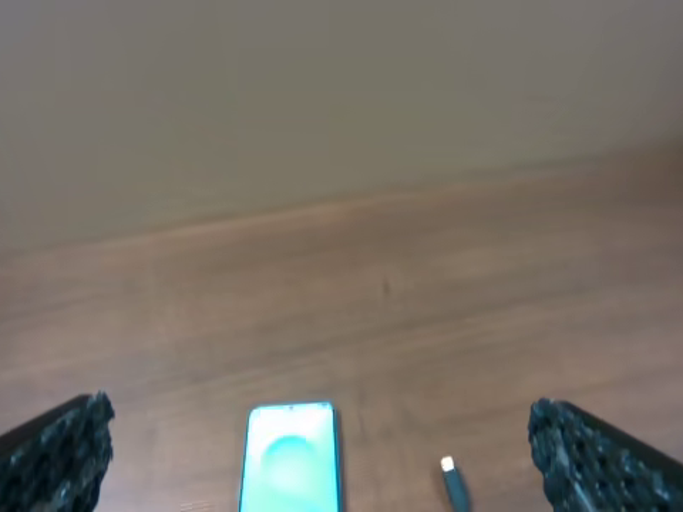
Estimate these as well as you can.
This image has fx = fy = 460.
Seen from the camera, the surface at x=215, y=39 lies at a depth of 44.4 centimetres.
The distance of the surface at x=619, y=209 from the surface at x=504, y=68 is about 21.1 centimetres.
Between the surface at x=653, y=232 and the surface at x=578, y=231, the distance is 7.9 centimetres.
